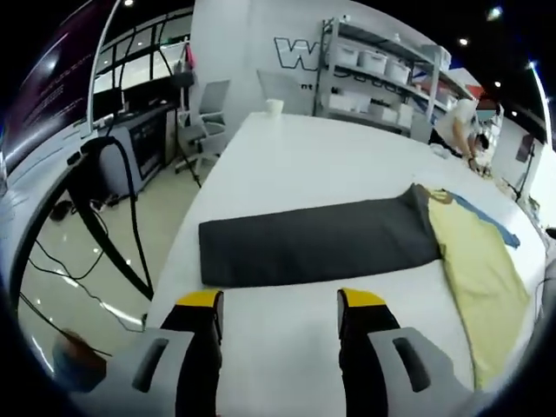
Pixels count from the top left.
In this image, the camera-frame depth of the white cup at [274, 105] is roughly 26.3 inches.
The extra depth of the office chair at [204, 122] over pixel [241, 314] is 54.0 inches.
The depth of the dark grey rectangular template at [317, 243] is 7.8 inches.
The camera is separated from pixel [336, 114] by 85.4 inches.
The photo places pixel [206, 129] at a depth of 61.3 inches.
